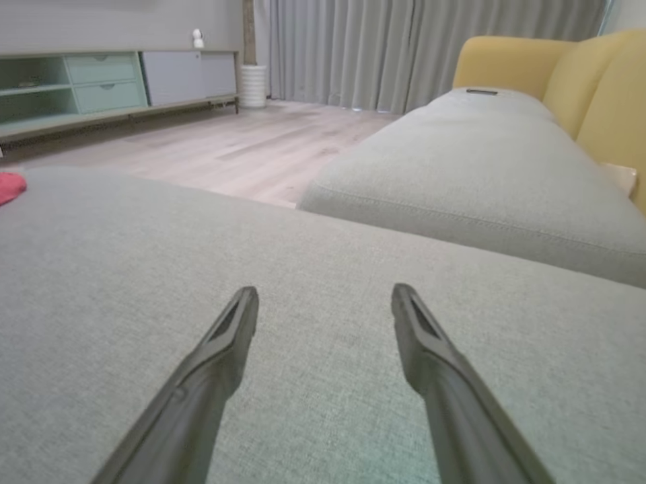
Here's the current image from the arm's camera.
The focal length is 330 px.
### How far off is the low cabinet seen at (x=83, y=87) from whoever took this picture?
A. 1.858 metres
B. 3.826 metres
A. 1.858 metres

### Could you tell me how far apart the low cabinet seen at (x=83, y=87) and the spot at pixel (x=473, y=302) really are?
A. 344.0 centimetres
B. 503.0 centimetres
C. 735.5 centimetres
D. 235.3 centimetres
D. 235.3 centimetres

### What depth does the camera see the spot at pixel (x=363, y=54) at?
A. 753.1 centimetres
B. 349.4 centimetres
B. 349.4 centimetres

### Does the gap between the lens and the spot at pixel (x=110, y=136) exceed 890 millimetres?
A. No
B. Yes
B. Yes

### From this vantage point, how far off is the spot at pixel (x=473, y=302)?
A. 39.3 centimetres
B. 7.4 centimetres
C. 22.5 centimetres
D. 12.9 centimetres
C. 22.5 centimetres

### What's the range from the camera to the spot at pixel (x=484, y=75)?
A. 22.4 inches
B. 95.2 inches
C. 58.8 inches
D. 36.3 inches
B. 95.2 inches

